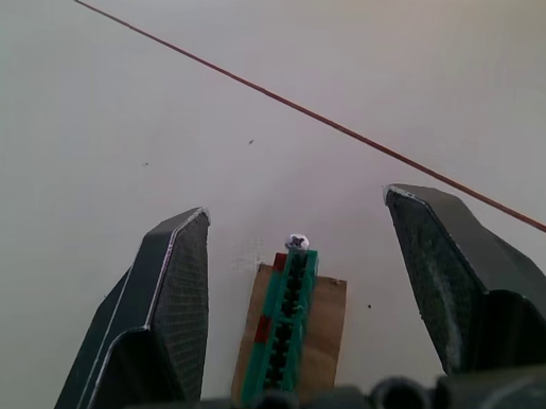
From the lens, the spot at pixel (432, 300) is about 3.1 in away.
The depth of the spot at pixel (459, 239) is 2.8 in.
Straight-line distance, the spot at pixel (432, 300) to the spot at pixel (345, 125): 4.6 in.
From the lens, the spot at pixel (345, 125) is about 7.2 in away.
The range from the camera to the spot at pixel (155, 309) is 2.6 in.
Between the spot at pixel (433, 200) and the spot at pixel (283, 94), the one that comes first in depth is the spot at pixel (433, 200).
